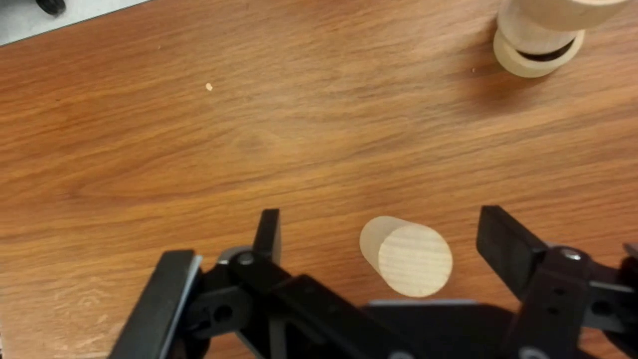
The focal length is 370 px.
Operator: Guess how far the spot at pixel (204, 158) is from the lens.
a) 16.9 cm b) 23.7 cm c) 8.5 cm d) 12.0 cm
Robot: b) 23.7 cm
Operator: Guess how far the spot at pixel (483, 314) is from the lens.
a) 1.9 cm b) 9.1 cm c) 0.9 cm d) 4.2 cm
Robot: b) 9.1 cm
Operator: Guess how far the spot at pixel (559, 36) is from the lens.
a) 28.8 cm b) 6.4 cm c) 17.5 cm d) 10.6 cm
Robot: c) 17.5 cm
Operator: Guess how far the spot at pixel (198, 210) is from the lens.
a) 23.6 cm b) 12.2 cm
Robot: a) 23.6 cm
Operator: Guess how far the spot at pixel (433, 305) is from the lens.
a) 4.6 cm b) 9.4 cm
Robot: b) 9.4 cm
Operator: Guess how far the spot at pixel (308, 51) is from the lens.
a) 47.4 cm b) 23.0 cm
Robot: b) 23.0 cm
